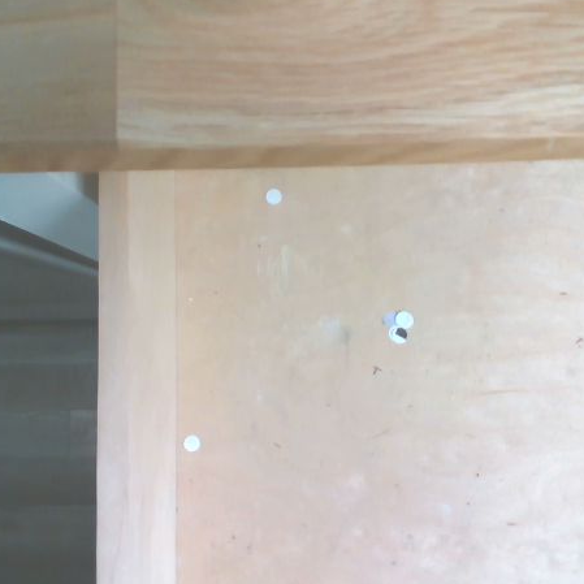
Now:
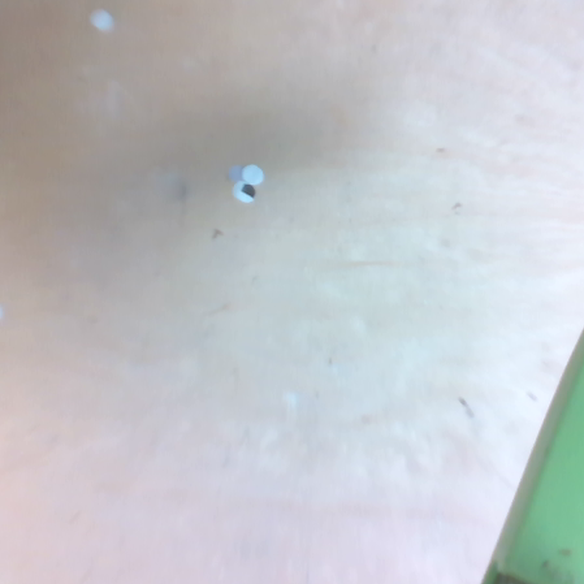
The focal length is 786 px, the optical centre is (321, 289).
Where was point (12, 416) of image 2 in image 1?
[214, 529]
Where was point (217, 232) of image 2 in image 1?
[377, 368]
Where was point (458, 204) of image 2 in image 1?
[580, 339]
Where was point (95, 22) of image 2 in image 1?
[268, 198]
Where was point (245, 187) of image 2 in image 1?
[398, 330]
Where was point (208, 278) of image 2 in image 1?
[371, 408]
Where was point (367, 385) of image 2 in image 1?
[510, 495]
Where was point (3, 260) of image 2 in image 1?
[201, 398]
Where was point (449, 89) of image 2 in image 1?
[567, 242]
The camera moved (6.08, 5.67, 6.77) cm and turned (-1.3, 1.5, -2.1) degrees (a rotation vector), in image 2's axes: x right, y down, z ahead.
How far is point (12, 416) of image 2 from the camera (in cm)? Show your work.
In image 1: (214, 529)
Lens distortion: small
With the camera's turn undone = (214, 529) rotated by (1.3, -1.5, 2.1) degrees = (185, 506)
Parallax in x = 185 - 12 = 173 px
Pixels from centre = 185 - 321 = -136 px
Depth = (focal length * move right - pixels from centre * move ahead) / parallax = (786 * 6.08 - (-136) * 6.77) / 173 = (4778.88 - (-920.72)) / 173 = 5699.6 / 173 = 32.9 cm
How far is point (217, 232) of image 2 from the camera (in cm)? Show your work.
In image 1: (377, 368)
Lens distortion: small
With the camera's turn undone = (377, 368) rotated by (1.3, -1.5, 2.1) degrees = (354, 352)
Parallax in x = 354 - 217 = 137 px
Pixels from centre = 354 - 321 = 33 px
Depth = (focal length * move right - pixels from centre * move ahead) / parallax = (786 * 6.08 - 33 * 6.77) / 137 = (4778.88 - 223.41) / 137 = 4555.47 / 137 = 33.3 cm
